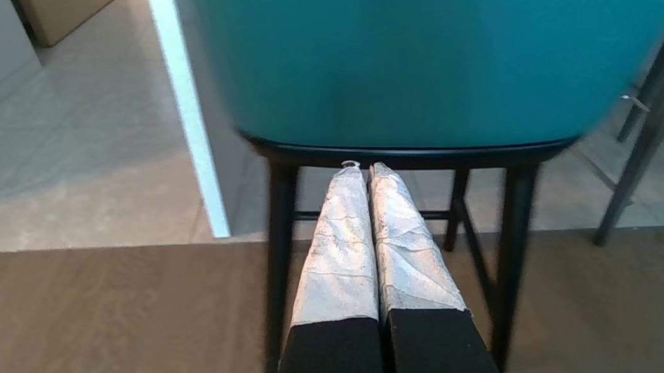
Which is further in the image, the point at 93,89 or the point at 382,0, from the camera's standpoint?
the point at 93,89

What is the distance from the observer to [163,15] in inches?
27.80

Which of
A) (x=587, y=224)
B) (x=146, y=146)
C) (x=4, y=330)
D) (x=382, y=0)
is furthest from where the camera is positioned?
(x=146, y=146)

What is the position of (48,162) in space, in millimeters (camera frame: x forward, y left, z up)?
(1296, 902, 78)

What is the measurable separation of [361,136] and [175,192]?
3.170ft

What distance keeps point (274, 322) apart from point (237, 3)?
1.435ft

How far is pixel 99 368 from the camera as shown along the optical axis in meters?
0.768

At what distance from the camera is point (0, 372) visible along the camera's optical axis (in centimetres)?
76.5

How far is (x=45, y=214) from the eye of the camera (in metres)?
1.102

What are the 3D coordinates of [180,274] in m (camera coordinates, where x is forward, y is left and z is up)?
(0.939, 0.349, -0.205)

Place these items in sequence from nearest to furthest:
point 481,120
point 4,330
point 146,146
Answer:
point 481,120
point 4,330
point 146,146

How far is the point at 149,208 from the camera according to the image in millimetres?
1126

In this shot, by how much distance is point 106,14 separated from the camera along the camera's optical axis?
2.461 m

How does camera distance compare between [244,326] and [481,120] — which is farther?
[244,326]

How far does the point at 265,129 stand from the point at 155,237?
31.79 inches

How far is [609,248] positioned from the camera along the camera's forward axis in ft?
3.256

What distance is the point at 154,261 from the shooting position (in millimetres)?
973

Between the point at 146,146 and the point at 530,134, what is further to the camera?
the point at 146,146

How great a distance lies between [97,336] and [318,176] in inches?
26.83

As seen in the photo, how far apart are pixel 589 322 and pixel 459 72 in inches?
30.84

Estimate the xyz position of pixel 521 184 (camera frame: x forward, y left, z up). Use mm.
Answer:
(452, -208, 2)

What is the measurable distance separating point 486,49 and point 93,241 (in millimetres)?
1047

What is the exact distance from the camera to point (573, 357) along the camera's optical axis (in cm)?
77.7
